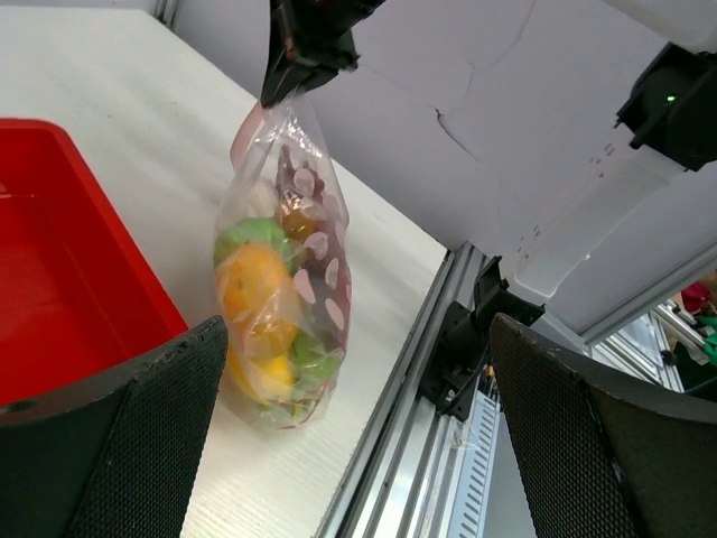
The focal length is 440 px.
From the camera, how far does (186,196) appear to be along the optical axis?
0.54 metres

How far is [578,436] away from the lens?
0.291 ft

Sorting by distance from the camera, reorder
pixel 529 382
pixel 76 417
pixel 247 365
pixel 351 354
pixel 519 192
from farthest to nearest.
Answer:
pixel 519 192 > pixel 351 354 > pixel 247 365 > pixel 529 382 > pixel 76 417

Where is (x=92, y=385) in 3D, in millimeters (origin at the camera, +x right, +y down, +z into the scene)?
(-55, 23, 88)

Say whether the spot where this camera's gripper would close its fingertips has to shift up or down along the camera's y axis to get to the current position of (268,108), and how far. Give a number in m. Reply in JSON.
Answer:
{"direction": "up", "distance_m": 0.178}

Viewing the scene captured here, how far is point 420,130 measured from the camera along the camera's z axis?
0.79 meters

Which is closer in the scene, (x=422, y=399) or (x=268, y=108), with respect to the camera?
(x=268, y=108)

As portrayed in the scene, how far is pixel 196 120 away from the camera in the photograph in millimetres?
652

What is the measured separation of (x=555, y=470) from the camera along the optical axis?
10.0cm

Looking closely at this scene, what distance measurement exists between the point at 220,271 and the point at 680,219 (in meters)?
0.71

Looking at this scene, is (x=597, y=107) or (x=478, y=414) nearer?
(x=478, y=414)

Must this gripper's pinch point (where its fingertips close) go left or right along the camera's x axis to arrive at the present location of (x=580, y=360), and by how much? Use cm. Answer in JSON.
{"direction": "right", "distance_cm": 5.3}

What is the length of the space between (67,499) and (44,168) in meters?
0.43

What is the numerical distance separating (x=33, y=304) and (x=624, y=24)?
2.587 feet

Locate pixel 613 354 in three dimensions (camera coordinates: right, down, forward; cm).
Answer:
(50.3, 16.5, 87.1)

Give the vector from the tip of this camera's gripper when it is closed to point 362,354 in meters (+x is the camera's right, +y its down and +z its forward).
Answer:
(0.002, 0.080, 0.368)

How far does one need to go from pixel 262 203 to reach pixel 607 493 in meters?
0.35

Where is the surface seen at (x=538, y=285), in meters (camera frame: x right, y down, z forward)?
(0.194, 0.014, 0.483)

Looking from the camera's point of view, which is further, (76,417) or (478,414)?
(478,414)

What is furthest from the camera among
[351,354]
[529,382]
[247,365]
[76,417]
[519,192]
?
[519,192]

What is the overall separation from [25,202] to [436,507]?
0.49 m

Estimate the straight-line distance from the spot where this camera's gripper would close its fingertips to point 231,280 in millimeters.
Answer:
221

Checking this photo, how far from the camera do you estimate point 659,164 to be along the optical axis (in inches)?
14.89

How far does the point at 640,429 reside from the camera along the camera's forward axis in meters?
0.07

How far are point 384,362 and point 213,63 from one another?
0.70 m

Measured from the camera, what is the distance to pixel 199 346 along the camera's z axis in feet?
0.41

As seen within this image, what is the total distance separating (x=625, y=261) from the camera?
0.76 metres
